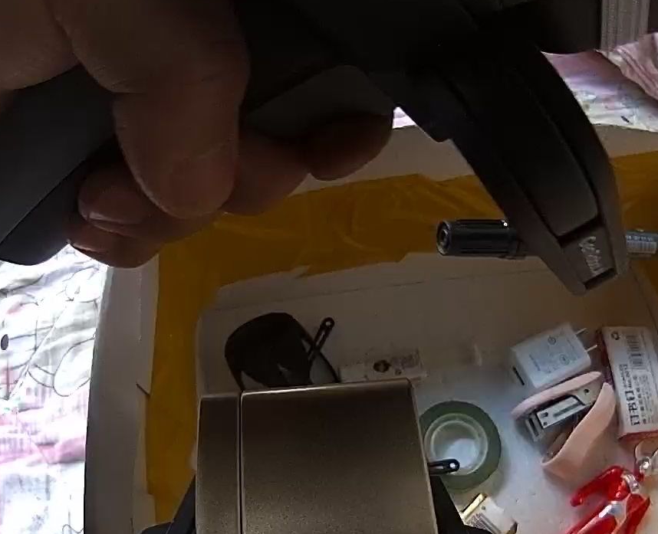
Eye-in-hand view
Does the spot at (x=309, y=142) fall at a range of less than 16 centimetres from the camera?
1: Yes 2: No

1

What's the z-distance of the spot at (x=236, y=449) from the camera?
1: 5.5 centimetres 2: 9.6 centimetres 3: 3.1 centimetres 4: 17.0 centimetres

2

What's the depth to the spot at (x=294, y=151)?
1: 10.2 centimetres 2: 4.8 centimetres 3: 2.2 centimetres 4: 21.9 centimetres

1

Need the farther of the spot at (x=13, y=458) and the spot at (x=146, y=142) from the camera.
1: the spot at (x=146, y=142) 2: the spot at (x=13, y=458)

2

Next, the distance between the spot at (x=146, y=142) and the spot at (x=294, y=151).
1: 14.4 centimetres 2: 3.5 centimetres 3: 7.1 centimetres 4: 29.2 centimetres

2

is the camera less than 4 centimetres away from the spot at (x=143, y=194)
1: No 2: Yes

1

How far away does the spot at (x=172, y=232) sit from the point where this was shot?
1: 20.2 centimetres 2: 10.1 centimetres 3: 40.4 centimetres 4: 5.1 centimetres

2

What is the Euclidean distance between the spot at (x=236, y=449) and the spot at (x=309, y=142)?
1: 0.7 centimetres 2: 3.3 centimetres 3: 1.5 centimetres 4: 6.9 centimetres

4

